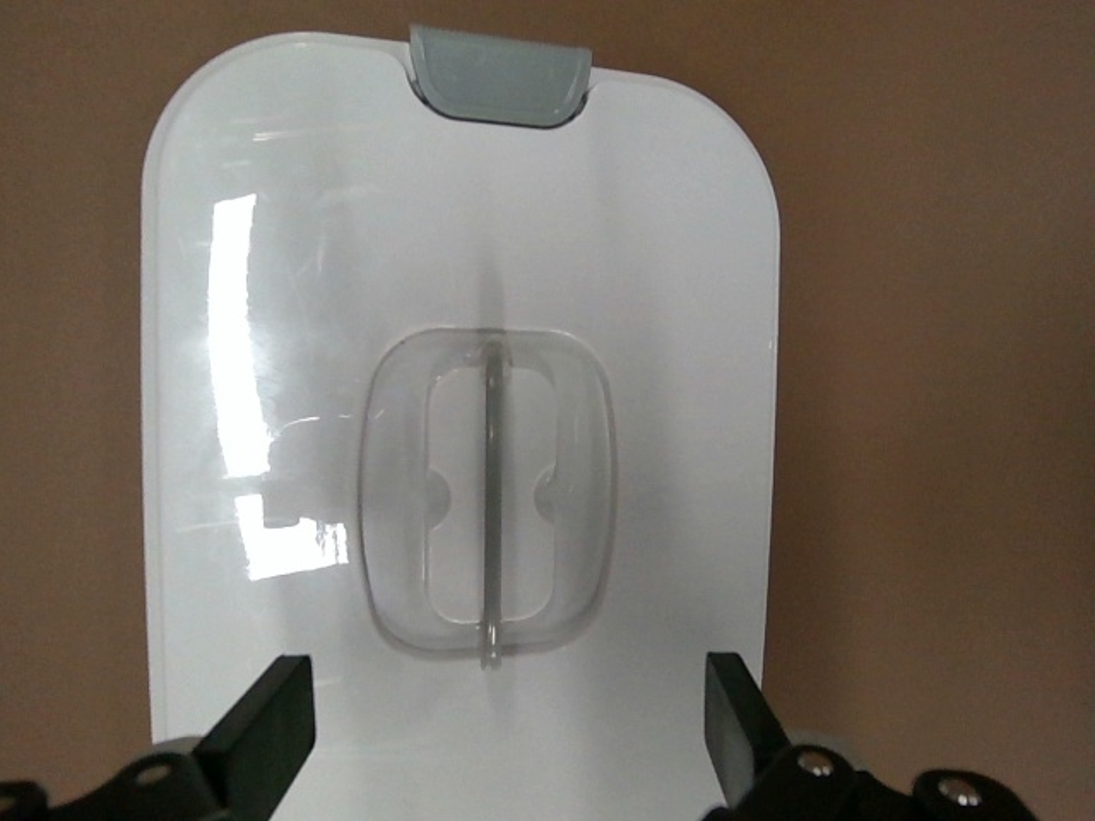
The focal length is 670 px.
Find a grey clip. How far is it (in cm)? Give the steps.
Pixel: (481, 77)
Endpoints: (414, 69), (583, 92)
Size in pixels = √((583 - 414)² + (92 - 69)²) = 171 px
Real size ≈ 6.1 cm
Distance = focal length × real size / size in pixels = 670 × 6.1 / 171 = 23.9 cm
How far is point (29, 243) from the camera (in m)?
0.214
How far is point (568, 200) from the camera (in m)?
0.247
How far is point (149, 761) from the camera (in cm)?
10.5
